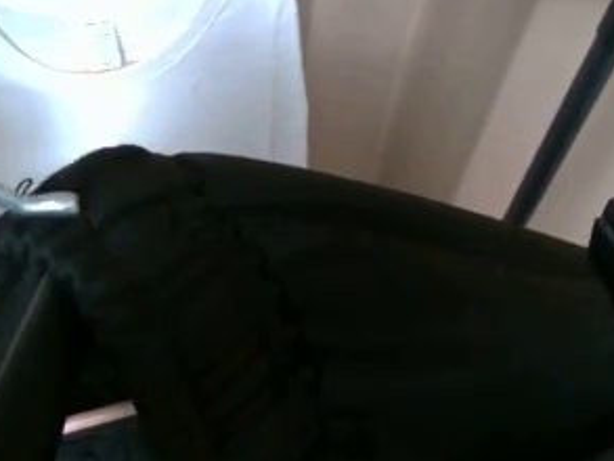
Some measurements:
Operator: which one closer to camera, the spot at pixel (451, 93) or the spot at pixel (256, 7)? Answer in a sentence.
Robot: Of the spot at pixel (256, 7) and the spot at pixel (451, 93), the one nearer the lens is the spot at pixel (256, 7).
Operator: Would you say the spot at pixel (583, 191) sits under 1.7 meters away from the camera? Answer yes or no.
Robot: Yes.
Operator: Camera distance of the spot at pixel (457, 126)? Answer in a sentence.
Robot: Along the camera's viewing axis, the spot at pixel (457, 126) is 0.816 meters out.
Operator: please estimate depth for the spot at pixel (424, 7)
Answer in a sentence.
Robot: The camera is separated from the spot at pixel (424, 7) by 0.735 meters.
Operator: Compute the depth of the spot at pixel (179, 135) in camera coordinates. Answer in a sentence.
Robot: The estimated depth of the spot at pixel (179, 135) from the camera is 0.663 meters.
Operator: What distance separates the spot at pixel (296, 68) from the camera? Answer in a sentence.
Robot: Relative to the camera, the spot at pixel (296, 68) sits at a depth of 0.681 meters.
